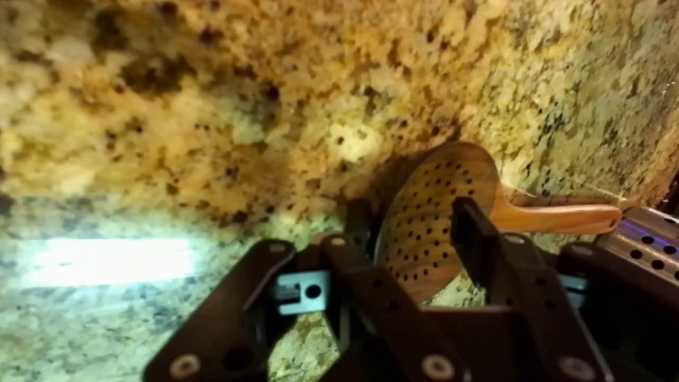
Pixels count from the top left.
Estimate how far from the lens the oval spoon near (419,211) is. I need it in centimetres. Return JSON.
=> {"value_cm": 17.8}
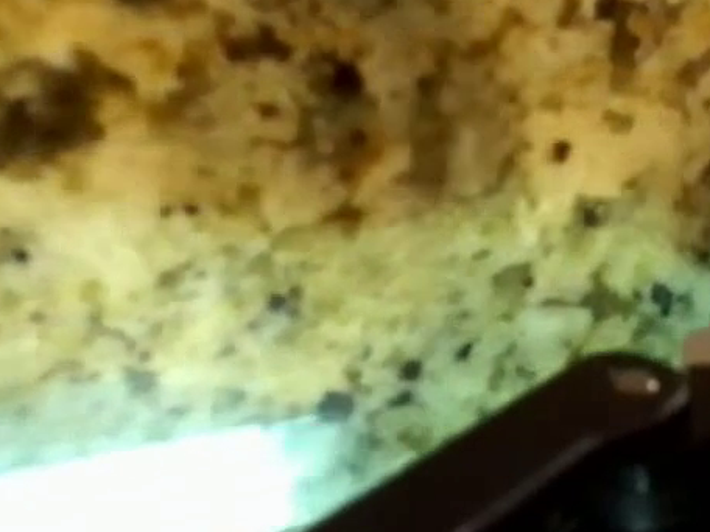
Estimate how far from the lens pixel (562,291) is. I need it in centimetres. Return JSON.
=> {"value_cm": 16.4}
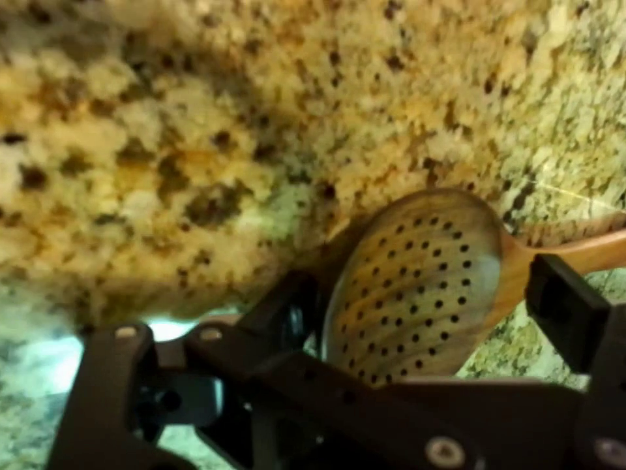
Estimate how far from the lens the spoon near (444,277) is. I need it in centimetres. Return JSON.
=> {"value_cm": 16.6}
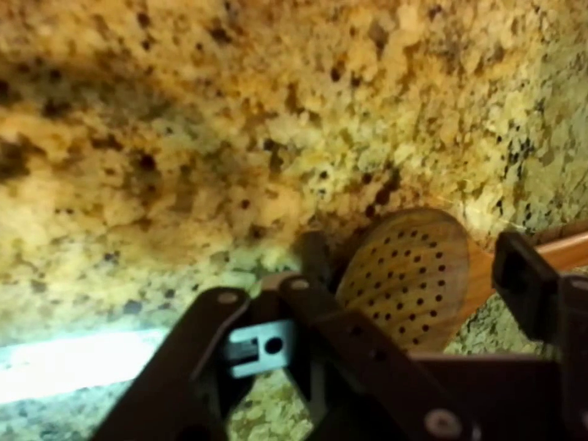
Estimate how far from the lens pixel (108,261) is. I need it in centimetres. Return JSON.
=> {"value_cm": 13.4}
